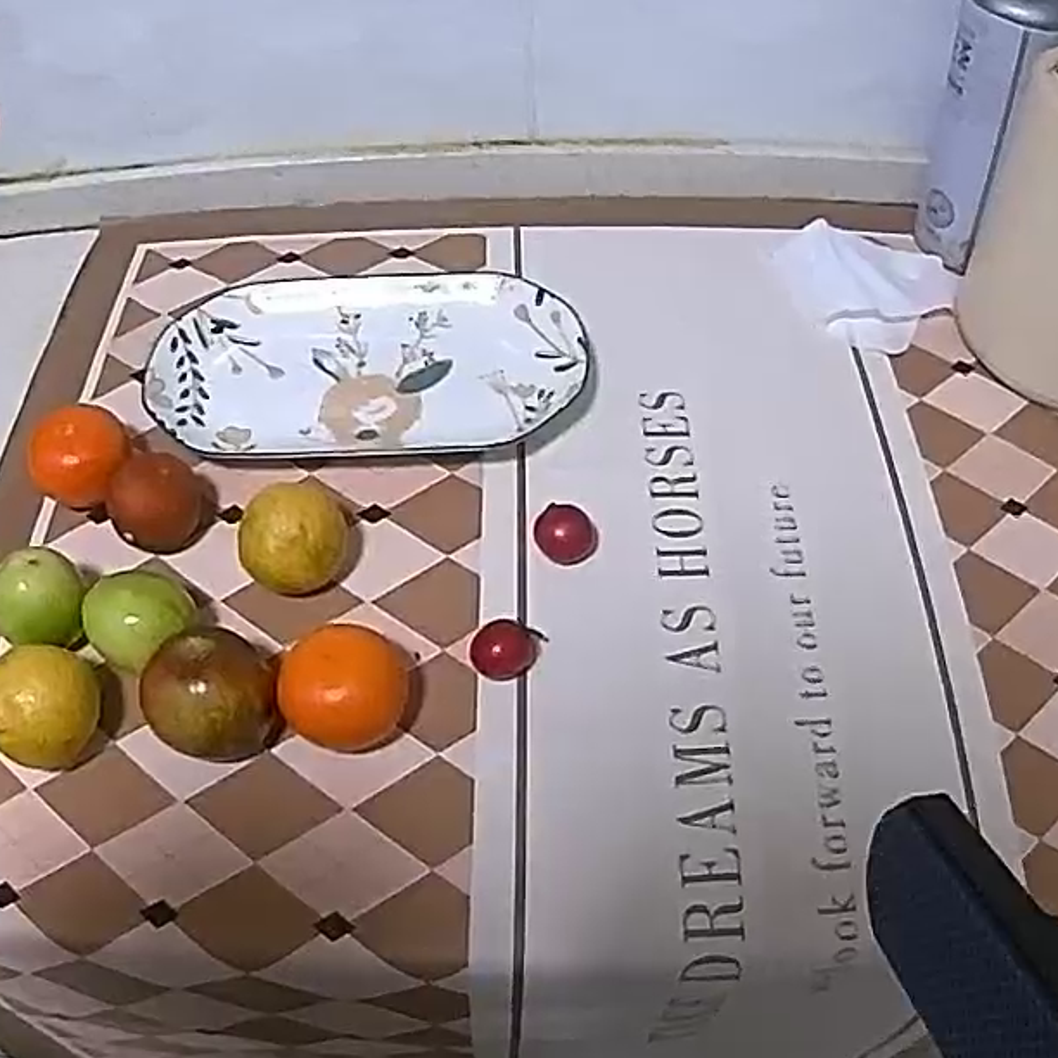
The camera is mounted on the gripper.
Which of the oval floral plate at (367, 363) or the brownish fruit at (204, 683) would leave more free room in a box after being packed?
the brownish fruit

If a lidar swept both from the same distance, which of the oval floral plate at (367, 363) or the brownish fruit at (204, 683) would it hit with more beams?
the oval floral plate

